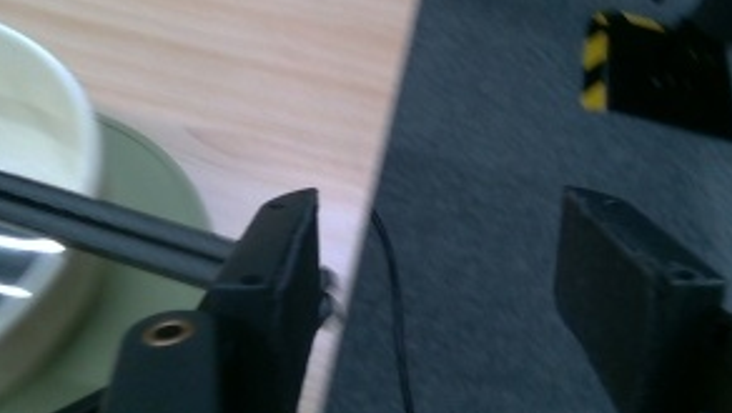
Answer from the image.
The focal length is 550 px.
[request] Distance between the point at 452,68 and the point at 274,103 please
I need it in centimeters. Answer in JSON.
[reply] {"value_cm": 100.4}
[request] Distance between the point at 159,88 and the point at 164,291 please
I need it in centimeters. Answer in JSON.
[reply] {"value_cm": 10.2}
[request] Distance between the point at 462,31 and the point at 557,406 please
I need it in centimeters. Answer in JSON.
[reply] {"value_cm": 83.2}
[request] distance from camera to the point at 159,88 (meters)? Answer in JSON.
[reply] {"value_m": 0.243}
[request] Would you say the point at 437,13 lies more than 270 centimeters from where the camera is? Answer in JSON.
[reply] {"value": false}
